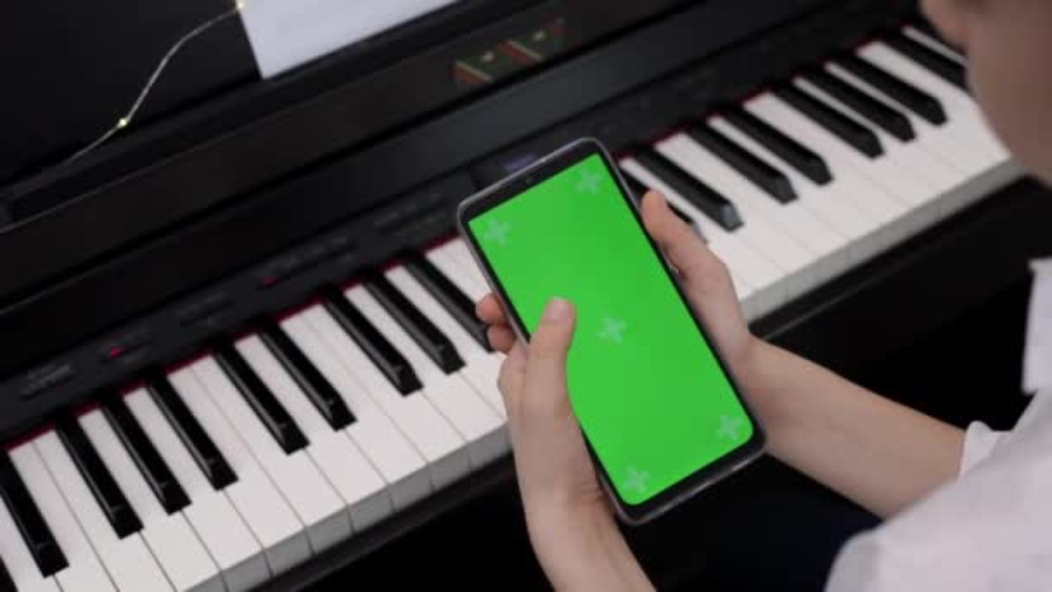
- Work out how far the white piano key at pixel column 248, row 483 is from the camera's viewpoint. Don't use digits.
- Ninety-eight centimetres
- Given 200 centimetres, is the black piano key at pixel column 99, row 480 nearer the camera than that? Reply YES or NO.
- YES
- Camera distance of the surface at column 51, row 393? Don't use digits.
- One hundred centimetres
- Please tell me the depth of the surface at column 154, row 416 as seen from the camera. Don't use digits.
- One hundred one centimetres
- Work out how far the surface at column 339, row 340 is from the black piano key at pixel column 99, row 480. Don't use digits.
- Sixteen centimetres
